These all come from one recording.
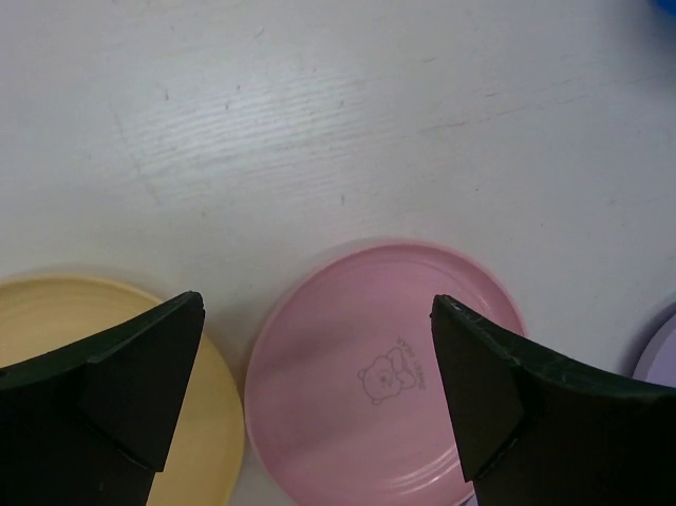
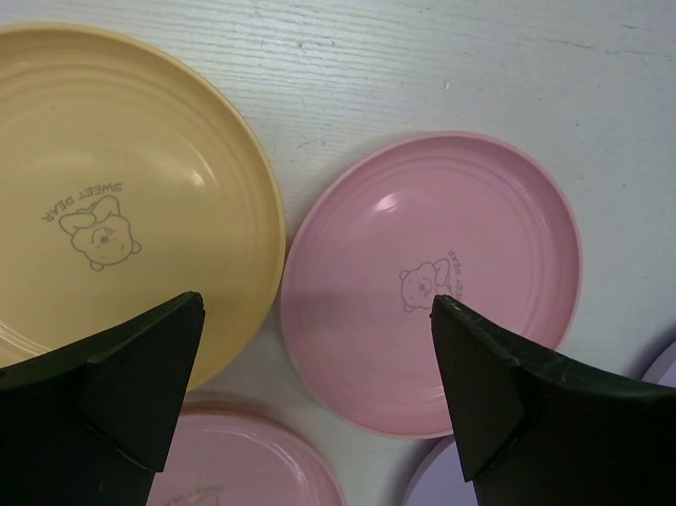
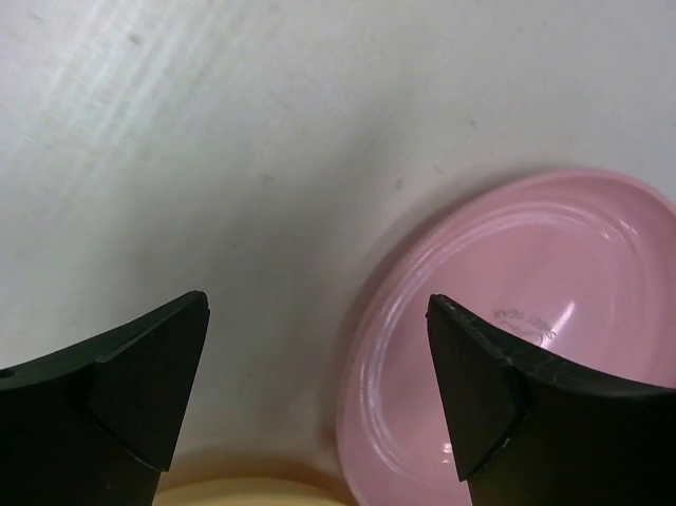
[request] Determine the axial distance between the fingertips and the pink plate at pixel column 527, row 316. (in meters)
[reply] 0.027
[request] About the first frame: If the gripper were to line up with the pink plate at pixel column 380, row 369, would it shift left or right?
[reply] right
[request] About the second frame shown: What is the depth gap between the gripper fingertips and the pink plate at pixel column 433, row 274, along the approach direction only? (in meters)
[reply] 0.083
